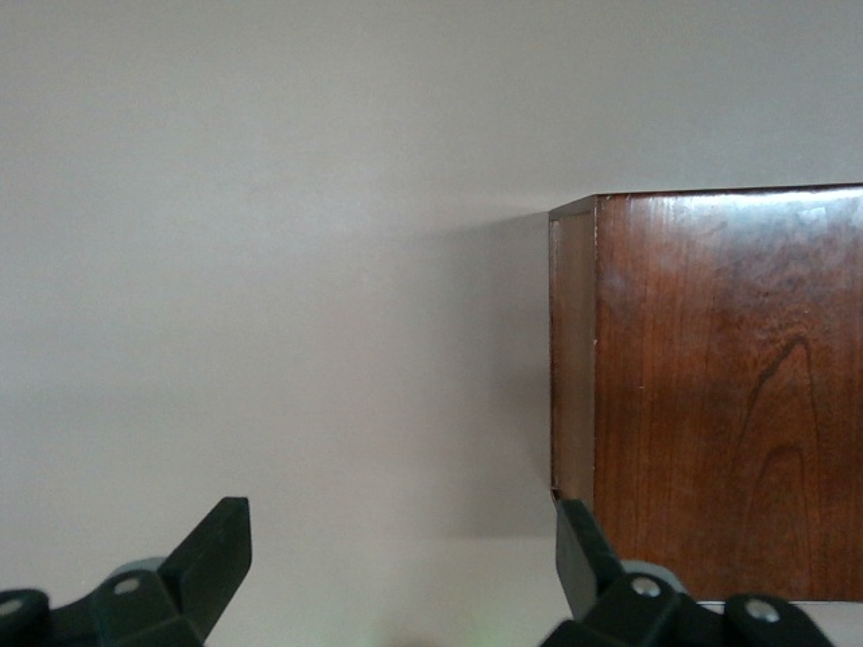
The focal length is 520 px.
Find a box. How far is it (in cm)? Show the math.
Pixel: (713, 391)
Edges: (705, 190), (705, 596)
Apparent size = 596 − 190 = 406 px
Real size ≈ 33.5 cm
Distance from the camera = focal length × real size ÷ apparent size = 520 × 33.5 ÷ 406 = 42.9 cm
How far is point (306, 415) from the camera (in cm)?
65.4
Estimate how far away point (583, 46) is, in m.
0.572
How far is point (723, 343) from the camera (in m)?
0.406
